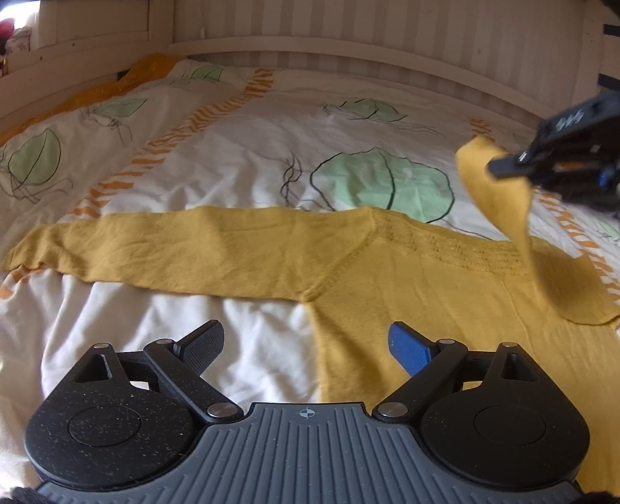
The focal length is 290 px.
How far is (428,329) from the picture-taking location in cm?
21.6

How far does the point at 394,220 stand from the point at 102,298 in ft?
1.053

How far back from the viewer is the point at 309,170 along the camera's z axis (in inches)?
17.33

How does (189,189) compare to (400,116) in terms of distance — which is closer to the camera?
(189,189)

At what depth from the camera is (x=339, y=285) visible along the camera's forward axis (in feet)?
0.803

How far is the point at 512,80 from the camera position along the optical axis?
2.623 ft

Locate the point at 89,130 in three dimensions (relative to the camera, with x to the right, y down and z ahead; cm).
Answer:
(-43.2, -25.6, 40.9)

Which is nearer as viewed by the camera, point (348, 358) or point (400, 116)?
point (348, 358)

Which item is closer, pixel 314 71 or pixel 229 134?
pixel 229 134

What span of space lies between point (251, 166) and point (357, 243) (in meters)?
0.216

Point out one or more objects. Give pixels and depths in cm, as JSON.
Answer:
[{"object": "white slatted bed rail", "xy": [348, 50], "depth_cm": 87.9}, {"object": "bed cover", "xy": [232, 154], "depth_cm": 44.2}]

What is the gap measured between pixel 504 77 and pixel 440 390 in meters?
1.338

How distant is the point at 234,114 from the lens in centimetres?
64.3

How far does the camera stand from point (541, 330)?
205mm

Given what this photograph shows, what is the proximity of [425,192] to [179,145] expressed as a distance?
430 millimetres

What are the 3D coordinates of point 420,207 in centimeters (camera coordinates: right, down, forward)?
(15.7, -7.1, 37.3)

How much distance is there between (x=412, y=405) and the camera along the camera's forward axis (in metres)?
0.062

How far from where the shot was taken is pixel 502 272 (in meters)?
0.265
